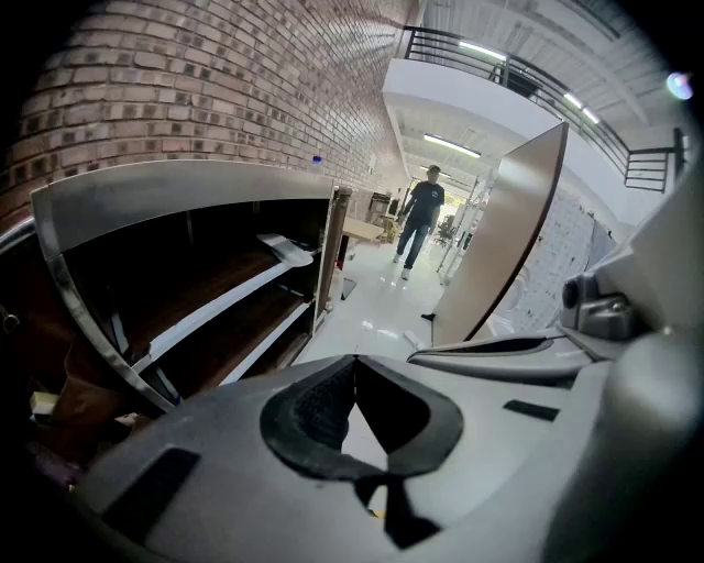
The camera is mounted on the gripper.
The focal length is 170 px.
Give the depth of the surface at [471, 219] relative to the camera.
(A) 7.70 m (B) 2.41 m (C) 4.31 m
(B)
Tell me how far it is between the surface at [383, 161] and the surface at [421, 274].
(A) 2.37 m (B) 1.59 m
(A)
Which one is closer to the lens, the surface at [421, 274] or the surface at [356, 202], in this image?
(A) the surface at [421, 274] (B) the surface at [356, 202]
(B)
